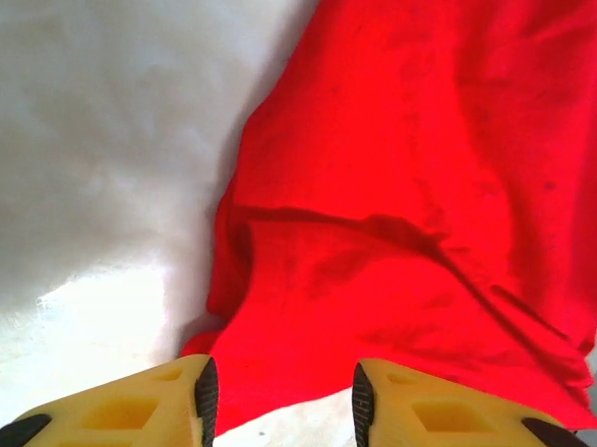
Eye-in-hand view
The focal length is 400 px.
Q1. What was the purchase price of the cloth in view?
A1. The price of the cloth cannot be determined from the photograph.

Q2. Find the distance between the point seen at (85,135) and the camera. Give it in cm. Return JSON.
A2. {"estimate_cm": 9.8}

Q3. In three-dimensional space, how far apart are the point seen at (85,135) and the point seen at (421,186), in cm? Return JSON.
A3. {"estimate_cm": 12.6}

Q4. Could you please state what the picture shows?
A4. The picture shows a rumpled red cloth on a light-coloured, shiny surface, with the two yellow fingers of a gripper in the foreground.

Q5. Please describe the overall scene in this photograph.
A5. A crumpled piece of bright red fabric lies across a pale, glossy surface with faint mottling and a bright patch of reflected light. Two yellow gripper fingers with dark tips extend into view along the bottom edge.

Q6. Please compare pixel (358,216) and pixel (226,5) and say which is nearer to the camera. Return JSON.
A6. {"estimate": "pixel (226,5)"}

